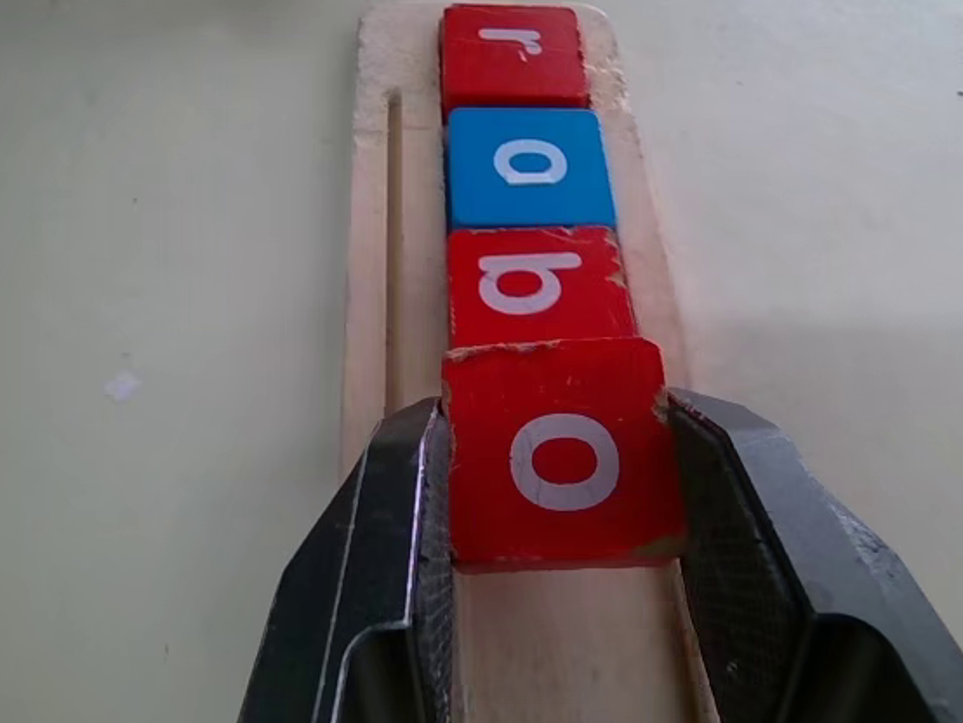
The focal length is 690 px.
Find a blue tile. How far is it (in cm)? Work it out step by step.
Pixel: (524, 165)
Edge pixels: (447, 168), (605, 166)
Size in the image = √((605 - 447)² + (168 - 166)²) = 158 px
True size ≈ 3.1 cm
Distance = focal length × true size / size in the image = 690 × 3.1 / 158 = 13.5 cm
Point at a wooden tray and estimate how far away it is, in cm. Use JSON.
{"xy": [583, 696], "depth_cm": 9.5}
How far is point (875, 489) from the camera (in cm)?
11.3
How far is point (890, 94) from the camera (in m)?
0.16
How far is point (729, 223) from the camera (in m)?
0.14
